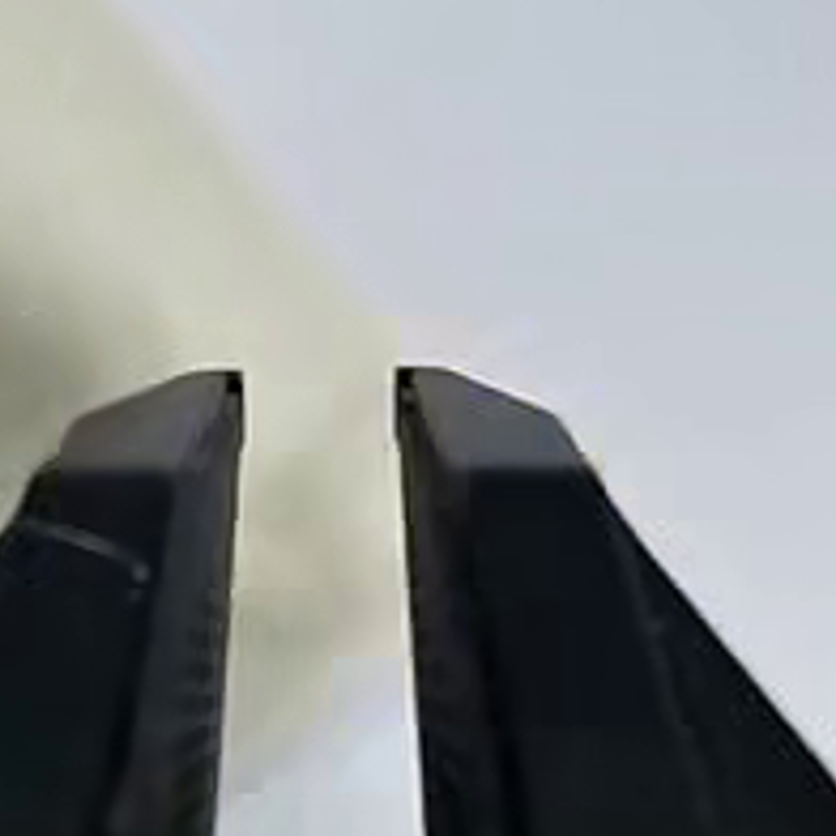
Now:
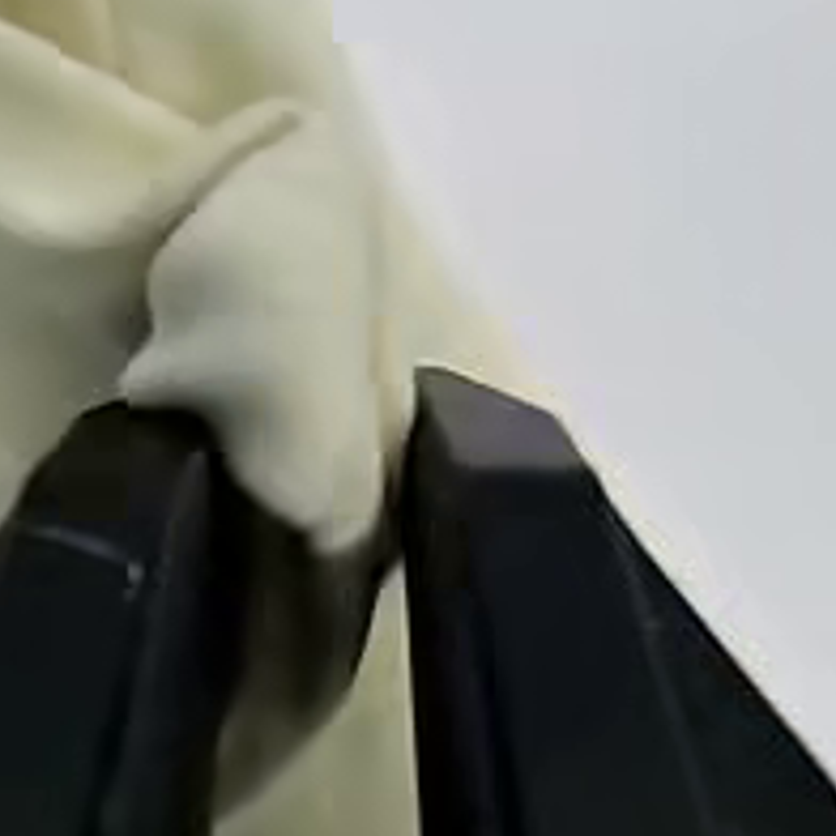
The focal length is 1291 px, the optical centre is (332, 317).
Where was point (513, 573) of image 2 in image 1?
on the gripper
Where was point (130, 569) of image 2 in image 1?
on the gripper
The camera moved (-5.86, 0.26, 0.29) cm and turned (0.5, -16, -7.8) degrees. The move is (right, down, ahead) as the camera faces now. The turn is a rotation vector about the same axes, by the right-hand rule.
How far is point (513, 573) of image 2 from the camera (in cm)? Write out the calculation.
In image 1: it moves with the camera, so can't triangulate
Depth by eye ≈ 6.9 cm
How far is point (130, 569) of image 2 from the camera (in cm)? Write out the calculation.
In image 1: it moves with the camera, so can't triangulate
Depth by eye ≈ 6.8 cm
